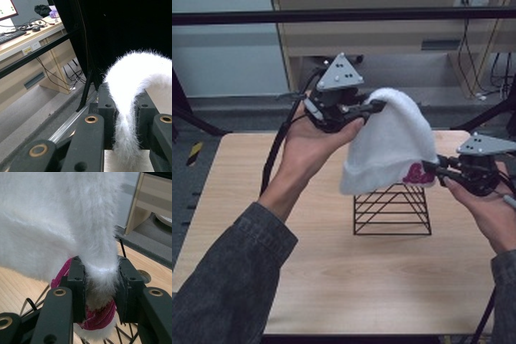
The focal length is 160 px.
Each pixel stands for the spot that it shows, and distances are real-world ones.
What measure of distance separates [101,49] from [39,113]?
0.899 meters

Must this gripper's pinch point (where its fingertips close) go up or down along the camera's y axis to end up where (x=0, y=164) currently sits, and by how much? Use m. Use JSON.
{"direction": "down", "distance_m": 0.603}

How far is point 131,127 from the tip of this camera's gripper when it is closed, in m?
0.033

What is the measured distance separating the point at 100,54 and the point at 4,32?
99.4 cm

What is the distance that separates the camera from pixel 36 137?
4.615 feet

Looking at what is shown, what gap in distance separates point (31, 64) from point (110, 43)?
73.1cm

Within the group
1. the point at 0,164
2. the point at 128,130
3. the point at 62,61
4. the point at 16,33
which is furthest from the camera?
the point at 62,61

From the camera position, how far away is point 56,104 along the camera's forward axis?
5.567 feet

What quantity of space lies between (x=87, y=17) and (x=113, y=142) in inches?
50.74

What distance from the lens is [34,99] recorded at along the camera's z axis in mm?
1868

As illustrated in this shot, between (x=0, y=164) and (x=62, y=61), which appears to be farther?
(x=62, y=61)

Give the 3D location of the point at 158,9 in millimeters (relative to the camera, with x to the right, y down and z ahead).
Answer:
(485, -516, 995)

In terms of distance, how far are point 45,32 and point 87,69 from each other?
49.7 centimetres

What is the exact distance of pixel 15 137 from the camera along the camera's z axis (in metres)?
1.474

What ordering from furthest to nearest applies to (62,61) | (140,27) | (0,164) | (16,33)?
(62,61) → (16,33) → (0,164) → (140,27)

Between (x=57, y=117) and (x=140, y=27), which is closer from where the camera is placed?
(x=140, y=27)

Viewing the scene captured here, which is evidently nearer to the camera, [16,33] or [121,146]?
[121,146]

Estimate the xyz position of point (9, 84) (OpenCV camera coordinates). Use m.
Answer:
(-0.605, -0.014, 1.321)

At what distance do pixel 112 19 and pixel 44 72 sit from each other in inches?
31.30

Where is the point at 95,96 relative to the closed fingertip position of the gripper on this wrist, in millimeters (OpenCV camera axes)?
(84, 103, 1542)

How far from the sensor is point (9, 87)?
132.6 cm

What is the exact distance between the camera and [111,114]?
0.081 metres

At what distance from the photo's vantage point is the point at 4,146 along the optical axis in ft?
4.667

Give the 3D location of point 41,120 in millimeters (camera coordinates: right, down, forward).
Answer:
(-427, 330, 1563)

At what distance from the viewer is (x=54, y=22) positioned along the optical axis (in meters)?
1.601

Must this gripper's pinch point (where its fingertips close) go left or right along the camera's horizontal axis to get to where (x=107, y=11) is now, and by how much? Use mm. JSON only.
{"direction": "right", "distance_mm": 150}

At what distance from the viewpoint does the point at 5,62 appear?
48.87 inches
